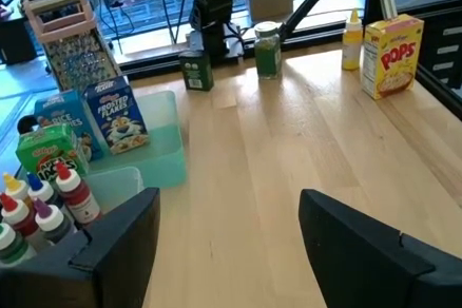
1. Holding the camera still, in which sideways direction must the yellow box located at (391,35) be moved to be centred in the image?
left
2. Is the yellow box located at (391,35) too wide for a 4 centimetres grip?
yes
